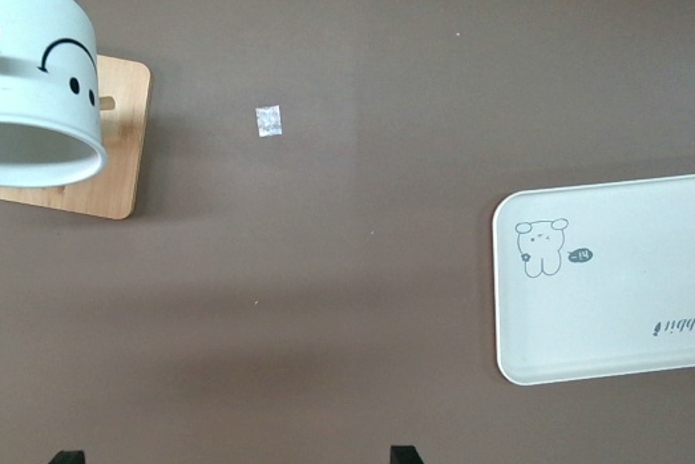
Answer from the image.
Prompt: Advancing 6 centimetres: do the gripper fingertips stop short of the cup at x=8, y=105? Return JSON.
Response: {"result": true}

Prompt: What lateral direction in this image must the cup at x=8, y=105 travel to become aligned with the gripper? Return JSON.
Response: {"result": "right"}

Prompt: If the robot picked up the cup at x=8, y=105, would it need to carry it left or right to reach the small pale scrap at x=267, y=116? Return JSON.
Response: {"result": "right"}

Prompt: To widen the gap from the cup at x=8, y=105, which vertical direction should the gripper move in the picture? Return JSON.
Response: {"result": "down"}

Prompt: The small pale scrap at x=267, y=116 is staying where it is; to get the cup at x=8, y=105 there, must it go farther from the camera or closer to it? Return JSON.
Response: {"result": "farther"}

